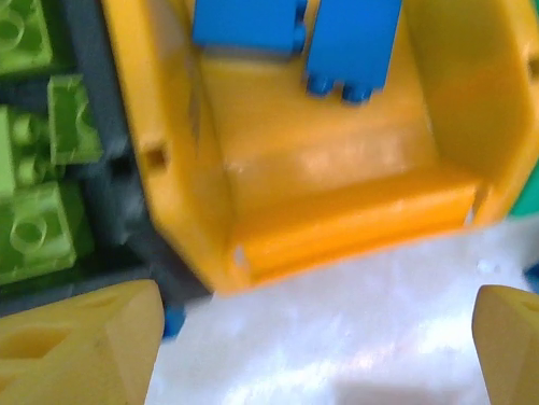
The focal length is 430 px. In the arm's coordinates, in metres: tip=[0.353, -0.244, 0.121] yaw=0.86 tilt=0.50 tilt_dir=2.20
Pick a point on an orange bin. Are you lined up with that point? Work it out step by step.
Orange bin: pixel (301, 212)
Going straight down, the gripper lands at: (297, 249)
Gap right in the picture ≈ 0.002 m
Gap up in the picture ≈ 0.011 m
Picture right, in the arm's axes = (cos(yaw), sin(yaw)) = (cos(0.86), sin(0.86)) = (0.652, 0.758)
Picture up, in the arm's axes = (-sin(yaw), cos(yaw)) = (-0.758, 0.652)
Move = gap right · picture right + gap up · picture up = 0.002 · (0.652, 0.758) + 0.011 · (-0.758, 0.652) = (-0.007, 0.009) m
Target = tip + move = (0.353, -0.244) + (-0.007, 0.009) = (0.346, -0.235) m
Length of the move = √((-0.007)² + 0.009²) = 0.011 m
Lined up (within 0.02 m)? 0.011 < 0.02, so yes
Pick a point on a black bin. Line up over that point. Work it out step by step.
Black bin: pixel (95, 103)
Going straight down, the gripper lands at: (297, 249)
Gap right in the picture ≈ -0.058 m
Gap up in the picture ≈ 0.048 m
Picture right, in the arm's axes = (cos(yaw), sin(yaw)) = (cos(0.86), sin(0.86)) = (0.652, 0.758)
Picture up, in the arm's axes = (-sin(yaw), cos(yaw)) = (-0.758, 0.652)
Move = gap right · picture right + gap up · picture up = -0.058 · (0.652, 0.758) + 0.048 · (-0.758, 0.652) = (-0.074, -0.013) m
Target = tip + move = (0.353, -0.244) + (-0.074, -0.013) = (0.279, -0.257) m
Length of the move = √((-0.074)² + (-0.013)²) = 0.075 m
Lined up to begin with (within 0.02 m)? 0.075 ≥ 0.02, so no
